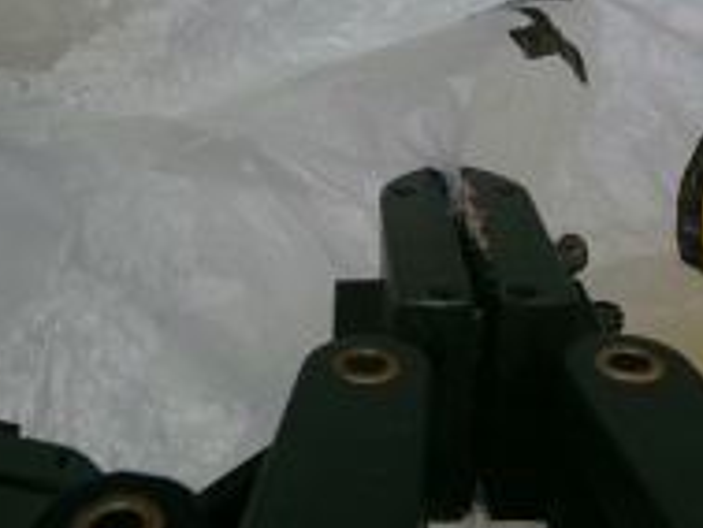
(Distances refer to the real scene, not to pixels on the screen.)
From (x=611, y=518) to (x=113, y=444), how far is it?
0.486 ft

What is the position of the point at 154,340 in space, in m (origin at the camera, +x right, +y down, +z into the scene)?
(-0.048, 0.018, 0.201)

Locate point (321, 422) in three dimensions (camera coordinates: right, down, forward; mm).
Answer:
(-2, 13, 67)

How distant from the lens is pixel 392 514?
0.190 feet

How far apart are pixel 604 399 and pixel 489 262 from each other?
0.91 inches

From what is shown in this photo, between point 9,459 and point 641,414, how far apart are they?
0.125 m

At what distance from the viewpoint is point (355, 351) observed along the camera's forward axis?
0.076 m

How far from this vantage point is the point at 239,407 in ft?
0.625

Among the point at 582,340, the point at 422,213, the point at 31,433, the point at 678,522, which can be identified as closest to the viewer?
the point at 678,522

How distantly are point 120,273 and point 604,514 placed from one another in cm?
16.3

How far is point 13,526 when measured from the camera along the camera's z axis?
5.87 inches

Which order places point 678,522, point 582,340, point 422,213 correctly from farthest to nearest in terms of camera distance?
point 422,213 > point 582,340 > point 678,522

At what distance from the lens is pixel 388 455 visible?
64mm

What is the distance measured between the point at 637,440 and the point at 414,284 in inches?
1.13

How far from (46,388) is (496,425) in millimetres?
146

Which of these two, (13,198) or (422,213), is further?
(13,198)

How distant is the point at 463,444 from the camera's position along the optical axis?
83 millimetres

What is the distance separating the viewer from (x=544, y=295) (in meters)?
0.082

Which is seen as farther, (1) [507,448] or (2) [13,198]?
(2) [13,198]

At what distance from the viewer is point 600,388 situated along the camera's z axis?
70 millimetres

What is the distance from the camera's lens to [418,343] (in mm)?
82

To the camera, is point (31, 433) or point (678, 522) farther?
point (31, 433)

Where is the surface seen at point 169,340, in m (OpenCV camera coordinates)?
(-0.044, 0.018, 0.201)
